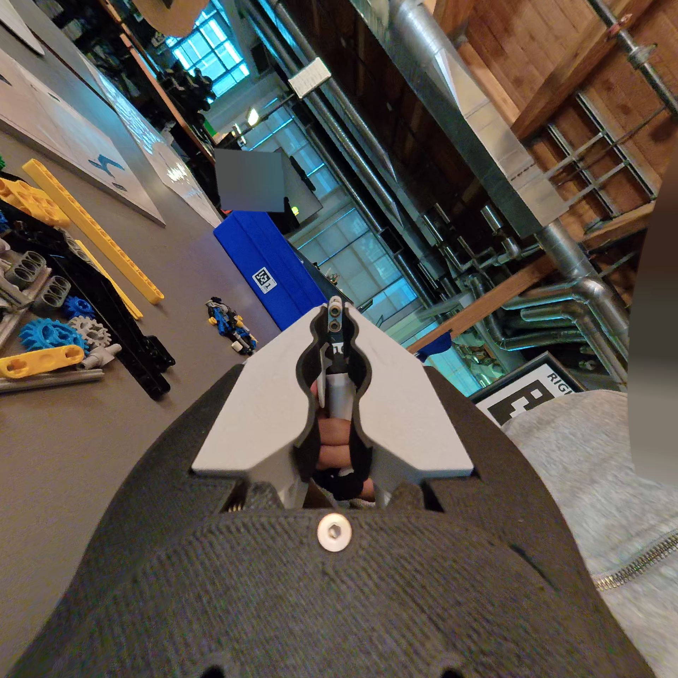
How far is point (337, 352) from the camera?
0.282 meters

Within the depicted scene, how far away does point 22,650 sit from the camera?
6.7cm

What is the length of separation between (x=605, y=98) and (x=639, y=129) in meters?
0.374

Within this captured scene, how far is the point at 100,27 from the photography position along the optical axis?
2861 mm

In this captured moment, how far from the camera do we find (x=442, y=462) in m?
0.066

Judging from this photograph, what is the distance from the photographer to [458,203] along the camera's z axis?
4029 millimetres

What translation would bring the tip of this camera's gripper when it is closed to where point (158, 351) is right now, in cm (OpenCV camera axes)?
(-10.5, 2.2, 1.3)

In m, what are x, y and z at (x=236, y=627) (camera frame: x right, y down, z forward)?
(-0.015, 0.041, 0.040)

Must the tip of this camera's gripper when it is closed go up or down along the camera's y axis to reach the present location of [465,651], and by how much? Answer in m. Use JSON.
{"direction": "down", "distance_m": 0.057}

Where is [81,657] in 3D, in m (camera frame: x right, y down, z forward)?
(-0.034, 0.042, 0.038)

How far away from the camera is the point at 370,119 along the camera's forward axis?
4.673m

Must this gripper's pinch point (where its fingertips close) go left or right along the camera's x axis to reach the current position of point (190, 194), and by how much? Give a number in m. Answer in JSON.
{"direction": "left", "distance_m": 0.293}

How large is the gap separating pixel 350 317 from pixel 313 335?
2.1cm

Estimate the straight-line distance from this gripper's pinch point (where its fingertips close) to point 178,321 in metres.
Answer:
0.143

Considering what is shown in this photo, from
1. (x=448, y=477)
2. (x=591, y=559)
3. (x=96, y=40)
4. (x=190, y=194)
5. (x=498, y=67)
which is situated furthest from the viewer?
(x=96, y=40)

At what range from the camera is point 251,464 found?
2.55 inches

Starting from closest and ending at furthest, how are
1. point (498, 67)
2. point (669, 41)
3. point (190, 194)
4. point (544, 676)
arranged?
point (544, 676) < point (190, 194) < point (669, 41) < point (498, 67)

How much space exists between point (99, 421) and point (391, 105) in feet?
17.109

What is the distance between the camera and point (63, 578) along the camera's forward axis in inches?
3.13

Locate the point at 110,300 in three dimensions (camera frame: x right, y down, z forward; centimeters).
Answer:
(-12.6, -2.1, 15.7)

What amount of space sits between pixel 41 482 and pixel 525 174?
3164mm

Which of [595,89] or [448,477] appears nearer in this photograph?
[448,477]

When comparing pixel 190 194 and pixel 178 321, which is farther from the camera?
pixel 190 194

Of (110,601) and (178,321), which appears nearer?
(110,601)

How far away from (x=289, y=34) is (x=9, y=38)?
6.419 m

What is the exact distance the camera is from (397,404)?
81 mm

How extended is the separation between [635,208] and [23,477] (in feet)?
12.240
